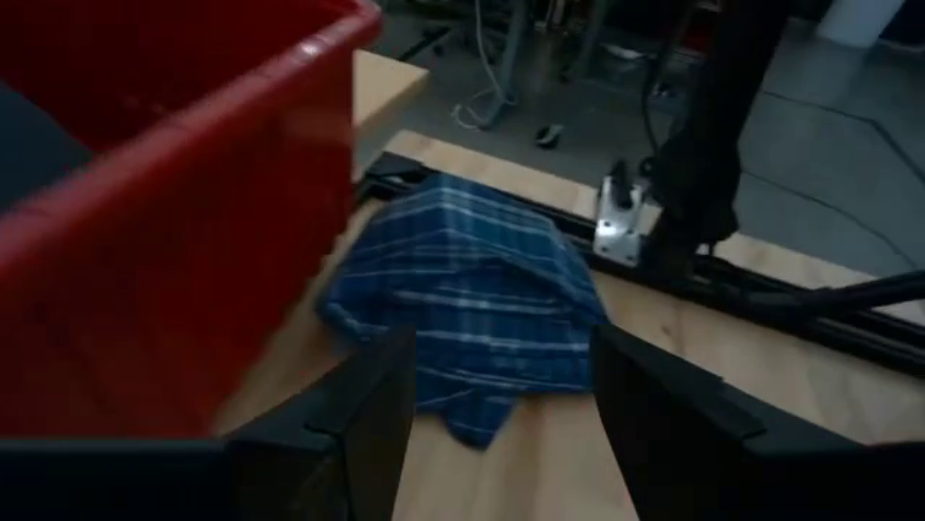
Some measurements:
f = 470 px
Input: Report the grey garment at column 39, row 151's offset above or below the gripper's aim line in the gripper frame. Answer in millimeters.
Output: 25 mm up
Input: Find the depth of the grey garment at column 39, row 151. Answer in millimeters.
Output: 278 mm
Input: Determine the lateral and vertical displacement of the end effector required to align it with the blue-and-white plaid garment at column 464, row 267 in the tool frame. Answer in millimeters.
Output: 12 mm left, then 76 mm down
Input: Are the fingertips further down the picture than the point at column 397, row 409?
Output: no
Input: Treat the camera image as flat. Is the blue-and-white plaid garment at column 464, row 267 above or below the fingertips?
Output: above
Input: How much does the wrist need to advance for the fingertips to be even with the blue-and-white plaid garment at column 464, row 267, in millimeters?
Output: 260 mm
